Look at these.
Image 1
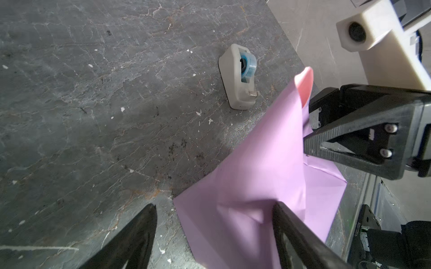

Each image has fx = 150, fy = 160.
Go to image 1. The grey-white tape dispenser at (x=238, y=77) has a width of 6.6 cm.
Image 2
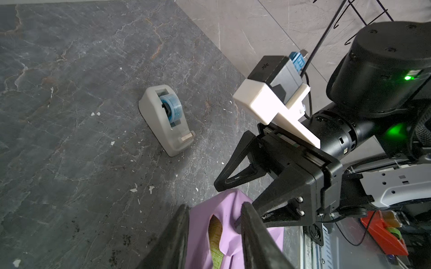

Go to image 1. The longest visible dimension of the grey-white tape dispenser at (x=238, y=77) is 12.1 cm.
